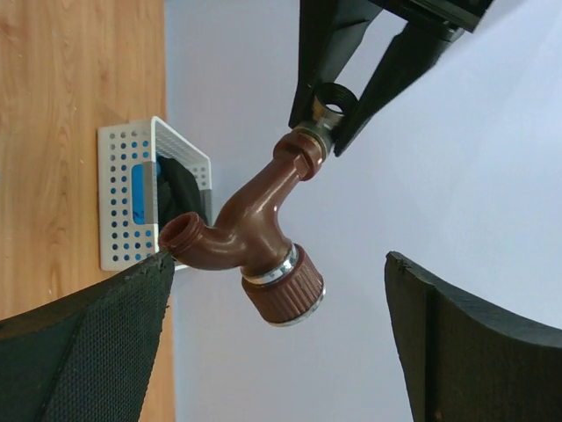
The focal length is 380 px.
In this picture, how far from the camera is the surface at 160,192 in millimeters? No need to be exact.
579 millimetres.
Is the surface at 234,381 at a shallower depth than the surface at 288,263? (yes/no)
no
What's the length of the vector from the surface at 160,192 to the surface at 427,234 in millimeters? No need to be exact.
About 511 millimetres, straight-line.
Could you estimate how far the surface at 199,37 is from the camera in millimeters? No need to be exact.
It's 817 millimetres away.
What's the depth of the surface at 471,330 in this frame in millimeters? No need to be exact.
I'd estimate 76 millimetres.
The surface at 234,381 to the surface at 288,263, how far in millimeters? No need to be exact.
I get 652 millimetres.
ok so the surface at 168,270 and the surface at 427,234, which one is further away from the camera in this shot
I'd go with the surface at 427,234.
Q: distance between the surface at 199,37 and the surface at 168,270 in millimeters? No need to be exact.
Approximately 794 millimetres.
